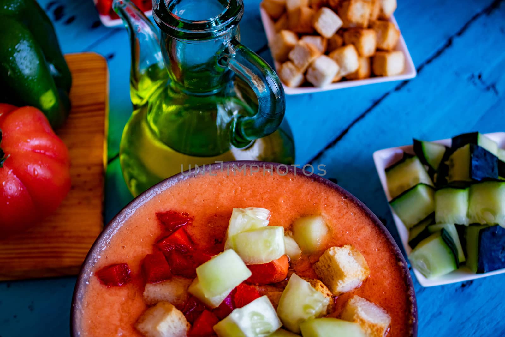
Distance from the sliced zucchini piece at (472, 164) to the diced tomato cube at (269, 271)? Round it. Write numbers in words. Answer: Six inches
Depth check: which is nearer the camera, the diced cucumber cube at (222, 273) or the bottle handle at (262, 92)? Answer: The diced cucumber cube
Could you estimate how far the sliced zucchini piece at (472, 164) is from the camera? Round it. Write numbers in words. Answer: Fourteen inches
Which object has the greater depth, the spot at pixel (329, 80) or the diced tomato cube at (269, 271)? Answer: The spot at pixel (329, 80)
